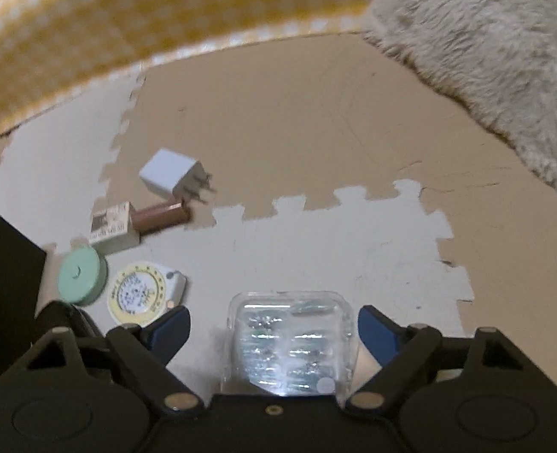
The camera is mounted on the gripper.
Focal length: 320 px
- more distant: the yellow-rimmed round tin at (x=140, y=292) or the white charger at (x=170, y=176): the white charger
- more distant: the green round tin at (x=80, y=275) or point (x=235, y=125): point (x=235, y=125)
- more distant: point (x=472, y=281) or point (x=318, y=149): point (x=318, y=149)
- more distant: point (x=188, y=127) or point (x=143, y=38): point (x=143, y=38)
- more distant: the white label at (x=115, y=229) or point (x=196, y=92): point (x=196, y=92)
